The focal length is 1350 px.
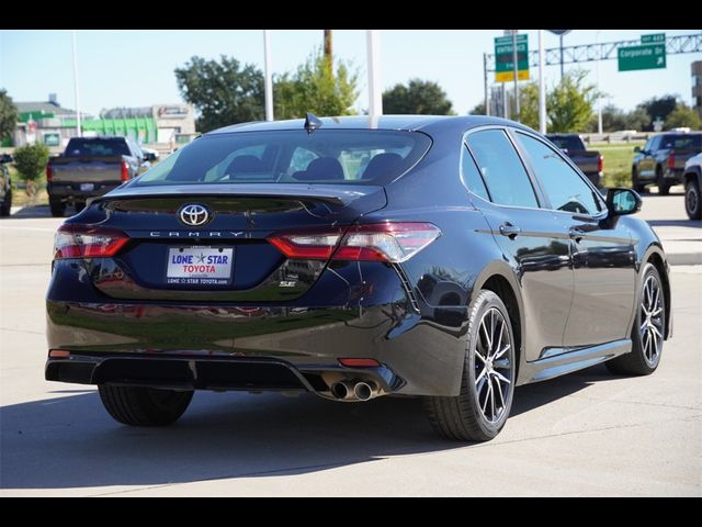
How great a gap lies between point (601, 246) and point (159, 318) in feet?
10.1

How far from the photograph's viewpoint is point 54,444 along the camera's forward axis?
6773mm

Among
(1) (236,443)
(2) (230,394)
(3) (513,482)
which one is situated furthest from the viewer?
(2) (230,394)

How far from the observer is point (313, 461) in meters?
6.15

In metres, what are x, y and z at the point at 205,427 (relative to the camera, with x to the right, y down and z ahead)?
(-0.77, 0.87, 7.14)

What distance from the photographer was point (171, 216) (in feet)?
19.8

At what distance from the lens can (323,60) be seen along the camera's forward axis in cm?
5481

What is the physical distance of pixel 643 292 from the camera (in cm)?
861

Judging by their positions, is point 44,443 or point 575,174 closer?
point 44,443

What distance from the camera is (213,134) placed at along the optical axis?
7.37 metres

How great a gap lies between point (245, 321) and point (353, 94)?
4996 centimetres

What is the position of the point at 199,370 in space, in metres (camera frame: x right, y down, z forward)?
(-0.67, 0.47, 5.96)

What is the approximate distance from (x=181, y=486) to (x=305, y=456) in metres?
0.80

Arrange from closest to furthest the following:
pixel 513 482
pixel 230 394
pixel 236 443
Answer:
pixel 513 482
pixel 236 443
pixel 230 394

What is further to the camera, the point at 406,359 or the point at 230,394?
the point at 230,394

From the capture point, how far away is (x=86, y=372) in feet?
20.4

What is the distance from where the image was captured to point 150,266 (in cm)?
606

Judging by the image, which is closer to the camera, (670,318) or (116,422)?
(116,422)

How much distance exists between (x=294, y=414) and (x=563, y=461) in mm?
1865

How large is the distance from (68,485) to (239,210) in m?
1.39

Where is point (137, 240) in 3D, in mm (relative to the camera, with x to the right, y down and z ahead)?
(-963, -102, 6102)

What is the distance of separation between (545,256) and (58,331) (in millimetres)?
2563

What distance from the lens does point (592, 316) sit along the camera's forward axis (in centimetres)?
776
